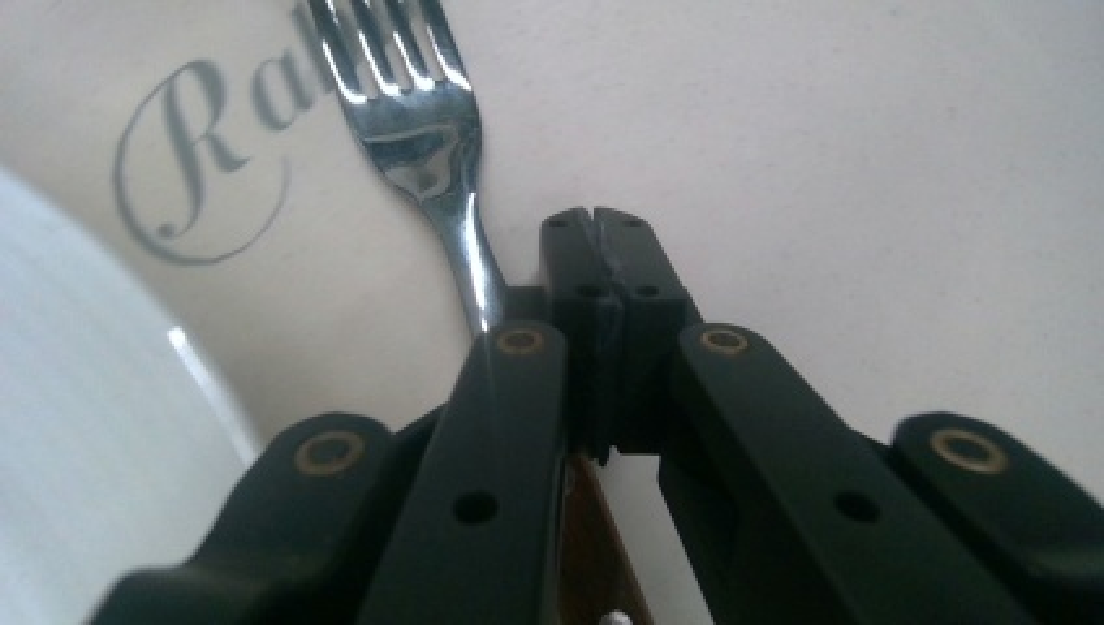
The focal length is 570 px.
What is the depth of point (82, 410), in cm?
7.0
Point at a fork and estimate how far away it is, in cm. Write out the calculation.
Location: (407, 97)
Opposite edges: (382, 172), (480, 135)
Span in pixels = sqrt((480 - 382)**2 + (172 - 135)**2) = 105 px
Actual span ~ 2.0 cm
Depth = focal length * actual span / span in pixels = 570 * 2.0 / 105 = 10.9 cm
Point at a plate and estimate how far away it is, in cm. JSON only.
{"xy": [128, 444], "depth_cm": 7.0}
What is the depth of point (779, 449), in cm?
6.0
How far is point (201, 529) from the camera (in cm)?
7.0
